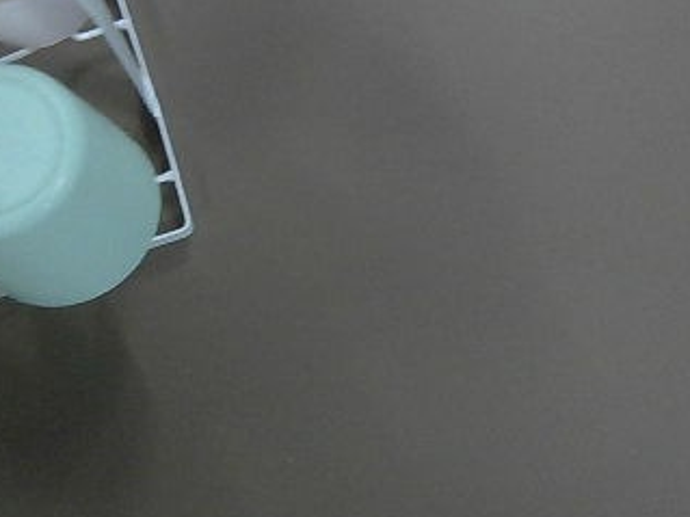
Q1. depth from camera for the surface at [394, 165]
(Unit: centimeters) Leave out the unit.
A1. 48.5

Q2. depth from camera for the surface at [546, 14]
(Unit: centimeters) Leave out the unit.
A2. 49.7

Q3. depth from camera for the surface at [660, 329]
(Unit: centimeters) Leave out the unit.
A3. 47.5

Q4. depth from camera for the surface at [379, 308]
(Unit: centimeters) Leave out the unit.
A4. 47.5

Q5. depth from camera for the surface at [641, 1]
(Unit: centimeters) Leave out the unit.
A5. 49.9

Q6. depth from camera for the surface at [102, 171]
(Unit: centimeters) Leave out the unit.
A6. 34.1

